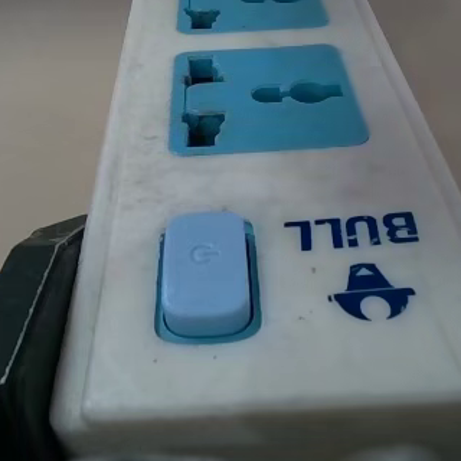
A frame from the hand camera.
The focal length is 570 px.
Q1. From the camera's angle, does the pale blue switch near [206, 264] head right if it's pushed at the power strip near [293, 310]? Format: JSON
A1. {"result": "yes"}

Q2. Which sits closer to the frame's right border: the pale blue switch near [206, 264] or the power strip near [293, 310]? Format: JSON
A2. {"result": "the power strip"}

